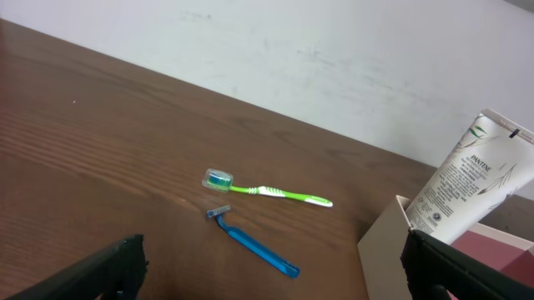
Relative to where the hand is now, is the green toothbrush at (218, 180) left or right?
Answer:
Left, that's it.
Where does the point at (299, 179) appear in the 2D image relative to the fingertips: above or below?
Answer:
In the 2D image, the point at (299, 179) is above the fingertips.
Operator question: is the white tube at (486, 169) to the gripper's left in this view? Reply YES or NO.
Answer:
NO
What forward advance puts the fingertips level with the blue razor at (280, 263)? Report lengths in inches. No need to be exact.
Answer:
5in in the pointing direction.
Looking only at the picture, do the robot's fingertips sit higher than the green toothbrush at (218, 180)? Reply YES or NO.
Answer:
NO.
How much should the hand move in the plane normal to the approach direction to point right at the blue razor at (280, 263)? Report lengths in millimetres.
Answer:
It's 12mm to the right and 156mm down.
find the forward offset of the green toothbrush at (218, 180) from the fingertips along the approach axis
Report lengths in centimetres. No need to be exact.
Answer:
Estimated 22cm.
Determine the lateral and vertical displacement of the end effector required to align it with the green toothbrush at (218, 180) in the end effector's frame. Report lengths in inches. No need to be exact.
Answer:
It's 3in to the left and 4in down.
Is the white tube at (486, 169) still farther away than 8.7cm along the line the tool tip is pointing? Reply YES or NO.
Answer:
YES
